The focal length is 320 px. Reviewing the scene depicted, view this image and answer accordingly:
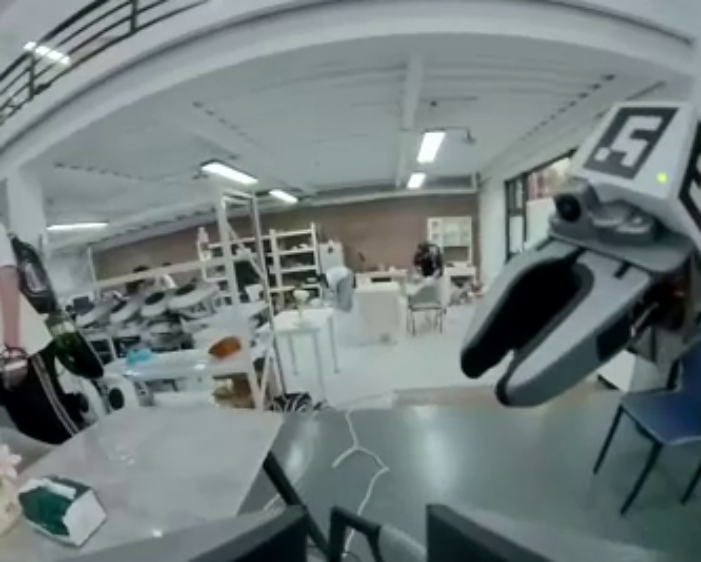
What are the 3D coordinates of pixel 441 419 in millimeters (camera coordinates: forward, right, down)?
(1855, 590, 888)

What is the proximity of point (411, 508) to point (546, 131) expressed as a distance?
4637 mm

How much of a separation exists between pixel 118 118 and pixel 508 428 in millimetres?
3468

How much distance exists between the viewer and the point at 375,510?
115.3 centimetres

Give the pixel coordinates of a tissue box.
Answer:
(57,508)

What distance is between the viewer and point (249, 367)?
2.14 m

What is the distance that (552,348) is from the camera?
0.13 meters

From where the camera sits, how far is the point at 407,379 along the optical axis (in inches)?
125.88

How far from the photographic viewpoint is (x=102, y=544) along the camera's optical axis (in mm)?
332

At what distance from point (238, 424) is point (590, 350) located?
78.3cm

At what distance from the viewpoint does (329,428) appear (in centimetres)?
187.4

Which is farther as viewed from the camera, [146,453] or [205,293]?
[205,293]

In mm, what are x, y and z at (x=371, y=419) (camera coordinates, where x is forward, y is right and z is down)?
(1927, 133, 907)

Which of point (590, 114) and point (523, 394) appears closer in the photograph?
point (523, 394)

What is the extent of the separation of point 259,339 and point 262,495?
155.3 cm

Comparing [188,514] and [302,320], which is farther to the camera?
[302,320]

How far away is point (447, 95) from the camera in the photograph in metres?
3.08

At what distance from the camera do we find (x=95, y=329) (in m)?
2.29
